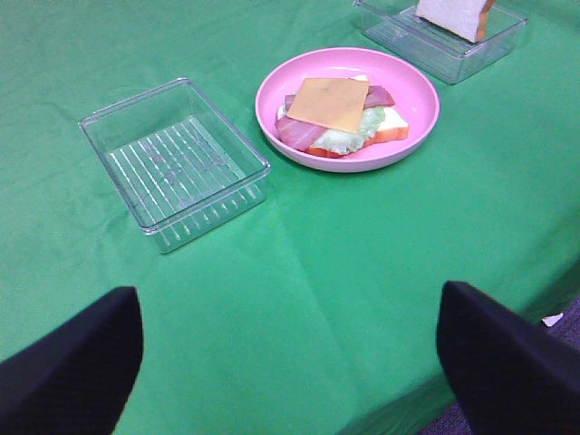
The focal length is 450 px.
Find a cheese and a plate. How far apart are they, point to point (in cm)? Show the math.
Cheese: pixel (331, 103), depth ~ 51.0 cm
Plate: pixel (411, 90), depth ~ 54.9 cm
Offset across the image ~ 10.5 cm
Depth offset = 54.9 - 51.0 = 3.9 cm
Distance = sqrt(offset across the image**2 + depth offset**2) = sqrt(10.5**2 + 3.9**2) = 11.2 cm
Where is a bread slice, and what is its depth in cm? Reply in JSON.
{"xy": [464, 17], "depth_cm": 62.5}
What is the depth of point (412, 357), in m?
0.356
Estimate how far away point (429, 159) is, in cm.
49.5
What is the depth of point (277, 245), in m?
0.430
